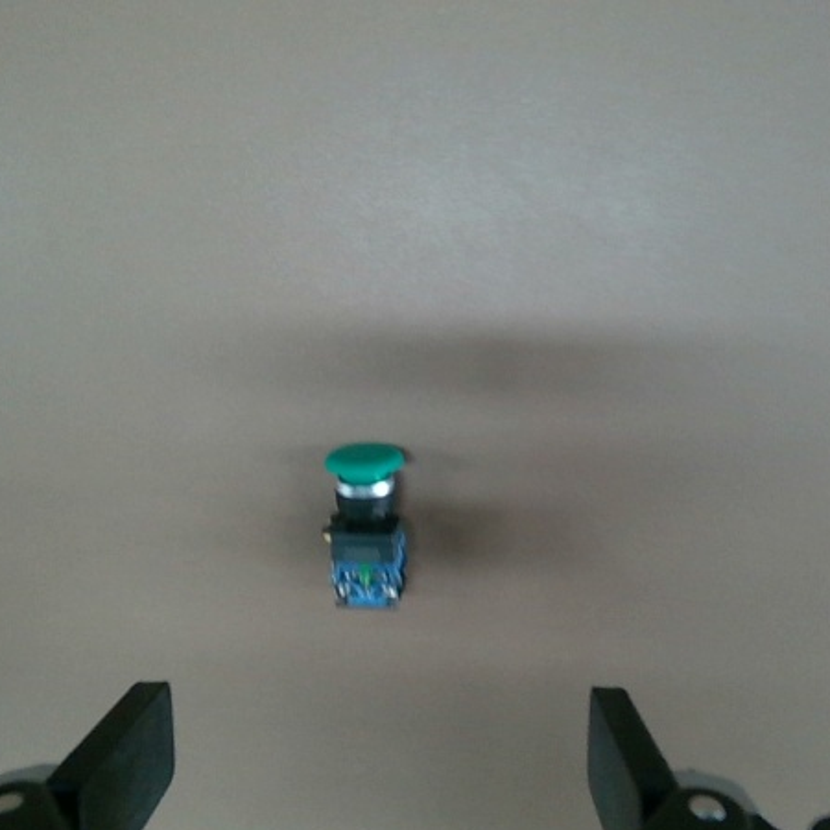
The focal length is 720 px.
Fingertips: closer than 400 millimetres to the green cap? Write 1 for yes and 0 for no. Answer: 1
